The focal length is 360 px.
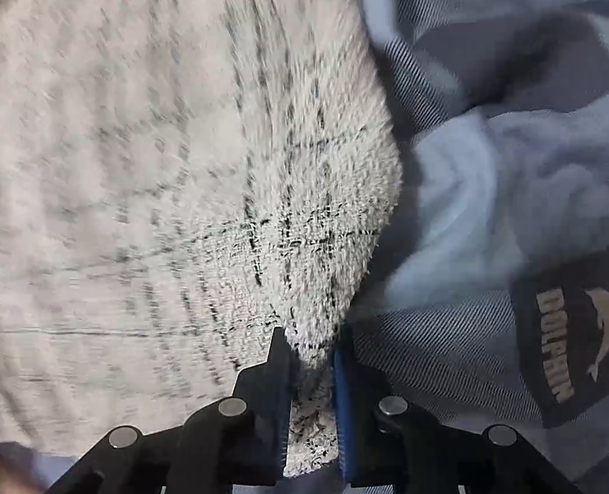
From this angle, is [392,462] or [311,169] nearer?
[392,462]

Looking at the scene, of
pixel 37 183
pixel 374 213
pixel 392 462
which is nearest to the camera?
pixel 392 462

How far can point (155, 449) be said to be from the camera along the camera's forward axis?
6.7cm

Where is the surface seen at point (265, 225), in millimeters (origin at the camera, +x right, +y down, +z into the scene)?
(-14, -8, 124)

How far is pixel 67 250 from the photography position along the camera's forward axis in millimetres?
147

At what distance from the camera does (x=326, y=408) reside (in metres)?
0.113

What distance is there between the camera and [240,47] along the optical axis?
0.126 meters

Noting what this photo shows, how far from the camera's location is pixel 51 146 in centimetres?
14.7

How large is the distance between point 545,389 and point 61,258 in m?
0.238

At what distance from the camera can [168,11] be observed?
5.21 inches

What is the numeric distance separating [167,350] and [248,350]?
0.040m

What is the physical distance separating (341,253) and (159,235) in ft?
0.244

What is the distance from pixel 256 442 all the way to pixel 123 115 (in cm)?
14.4

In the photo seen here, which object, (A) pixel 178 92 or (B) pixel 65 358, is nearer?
(A) pixel 178 92

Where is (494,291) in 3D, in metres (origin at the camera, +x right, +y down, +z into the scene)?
(0.075, 0.018, 0.125)

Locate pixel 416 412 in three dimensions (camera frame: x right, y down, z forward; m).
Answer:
(0.026, 0.039, 0.073)

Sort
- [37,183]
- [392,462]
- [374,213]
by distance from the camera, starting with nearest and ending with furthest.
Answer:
[392,462]
[374,213]
[37,183]

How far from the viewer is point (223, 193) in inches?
5.09

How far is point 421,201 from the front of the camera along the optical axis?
0.122 meters

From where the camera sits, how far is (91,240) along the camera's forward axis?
14.4cm

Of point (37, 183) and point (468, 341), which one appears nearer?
point (468, 341)

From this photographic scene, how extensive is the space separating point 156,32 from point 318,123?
9.5 centimetres

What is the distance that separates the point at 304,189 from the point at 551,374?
0.135 meters
